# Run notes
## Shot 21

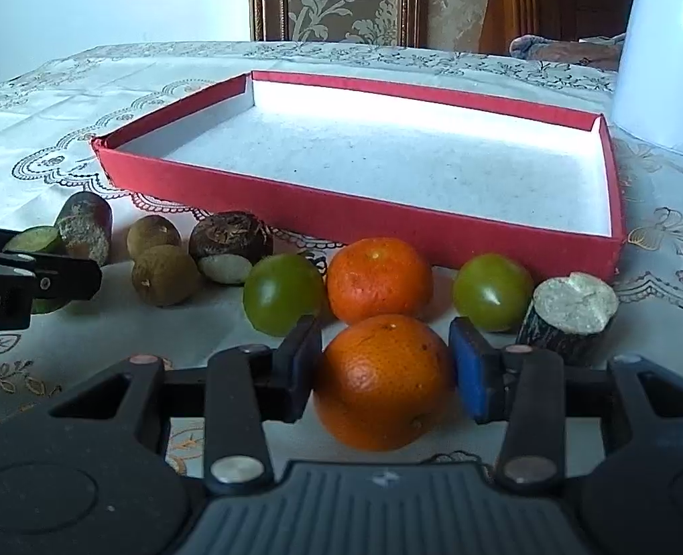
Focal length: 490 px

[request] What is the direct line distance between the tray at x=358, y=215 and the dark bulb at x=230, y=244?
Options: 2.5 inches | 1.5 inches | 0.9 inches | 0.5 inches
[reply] 2.5 inches
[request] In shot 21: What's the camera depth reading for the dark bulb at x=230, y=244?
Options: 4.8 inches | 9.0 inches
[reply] 9.0 inches
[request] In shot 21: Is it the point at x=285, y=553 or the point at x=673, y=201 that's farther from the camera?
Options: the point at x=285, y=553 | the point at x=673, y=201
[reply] the point at x=673, y=201
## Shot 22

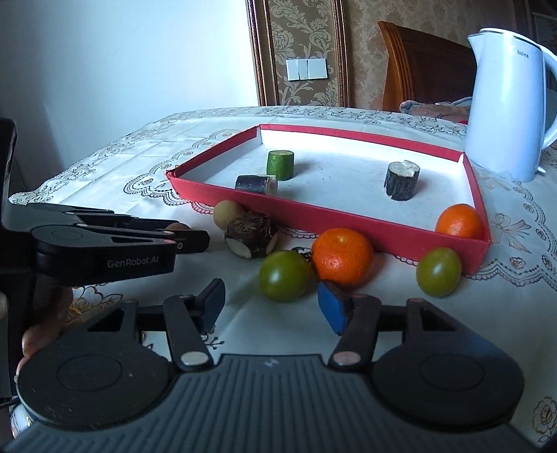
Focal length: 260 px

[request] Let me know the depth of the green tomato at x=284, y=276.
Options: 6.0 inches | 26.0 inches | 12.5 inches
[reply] 6.0 inches
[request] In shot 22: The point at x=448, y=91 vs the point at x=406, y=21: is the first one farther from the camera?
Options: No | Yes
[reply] Yes
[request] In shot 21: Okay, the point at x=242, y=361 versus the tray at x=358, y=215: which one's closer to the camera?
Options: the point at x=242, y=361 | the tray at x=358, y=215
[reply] the point at x=242, y=361
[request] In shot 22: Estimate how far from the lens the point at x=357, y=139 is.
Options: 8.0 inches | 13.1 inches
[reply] 13.1 inches
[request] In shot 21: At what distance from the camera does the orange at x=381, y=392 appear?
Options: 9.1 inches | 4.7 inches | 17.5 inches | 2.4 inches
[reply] 4.7 inches
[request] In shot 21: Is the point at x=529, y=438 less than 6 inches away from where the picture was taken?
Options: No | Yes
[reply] Yes
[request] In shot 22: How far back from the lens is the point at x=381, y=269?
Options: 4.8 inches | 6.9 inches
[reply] 6.9 inches
